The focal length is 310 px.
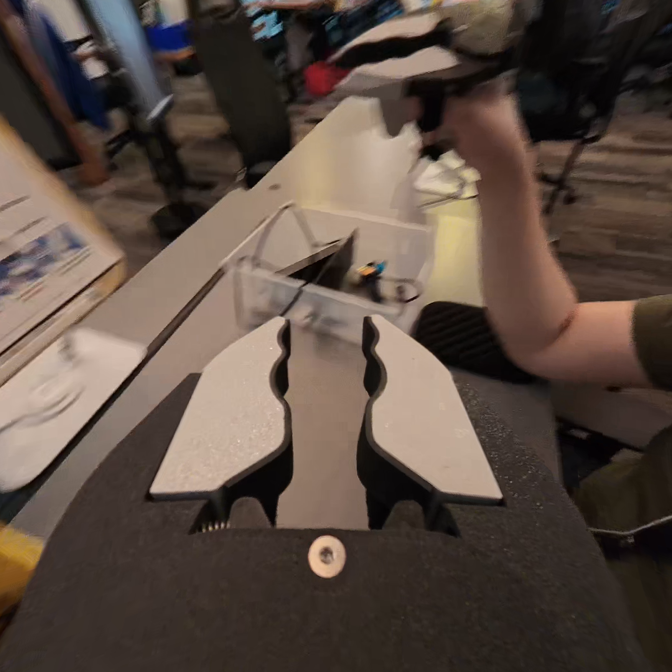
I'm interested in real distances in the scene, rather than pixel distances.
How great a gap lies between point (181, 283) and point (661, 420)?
87.6cm

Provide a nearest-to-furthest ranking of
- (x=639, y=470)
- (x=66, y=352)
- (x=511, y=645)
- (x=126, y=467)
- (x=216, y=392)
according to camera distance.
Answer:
(x=511, y=645), (x=126, y=467), (x=216, y=392), (x=639, y=470), (x=66, y=352)

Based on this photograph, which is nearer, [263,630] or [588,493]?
[263,630]

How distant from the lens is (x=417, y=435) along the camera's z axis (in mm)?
75

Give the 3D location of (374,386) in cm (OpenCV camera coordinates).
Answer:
(1.2, 1.6, 10.0)

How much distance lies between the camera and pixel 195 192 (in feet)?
7.854

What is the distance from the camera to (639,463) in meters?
0.370

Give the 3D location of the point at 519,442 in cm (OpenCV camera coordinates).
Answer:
(4.4, 2.5, 7.4)

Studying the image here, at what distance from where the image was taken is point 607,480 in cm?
40.3

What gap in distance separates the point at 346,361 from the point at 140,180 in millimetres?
3007

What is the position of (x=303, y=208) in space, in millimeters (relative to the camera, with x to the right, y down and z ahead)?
(-62, -240, 579)

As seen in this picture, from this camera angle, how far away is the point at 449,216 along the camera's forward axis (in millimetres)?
737

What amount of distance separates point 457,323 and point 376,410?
0.450 m

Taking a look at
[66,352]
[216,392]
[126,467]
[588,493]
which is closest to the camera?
[126,467]

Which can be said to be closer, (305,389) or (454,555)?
(454,555)

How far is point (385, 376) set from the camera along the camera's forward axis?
0.093 metres

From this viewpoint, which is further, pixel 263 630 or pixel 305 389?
pixel 305 389

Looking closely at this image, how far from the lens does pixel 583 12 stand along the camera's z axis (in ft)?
0.789

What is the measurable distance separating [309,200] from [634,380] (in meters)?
0.779

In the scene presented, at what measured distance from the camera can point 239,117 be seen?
1203 mm

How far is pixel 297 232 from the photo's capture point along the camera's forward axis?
631 mm

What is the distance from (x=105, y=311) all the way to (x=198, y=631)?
25.80 inches

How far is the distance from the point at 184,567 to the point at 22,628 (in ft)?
0.075
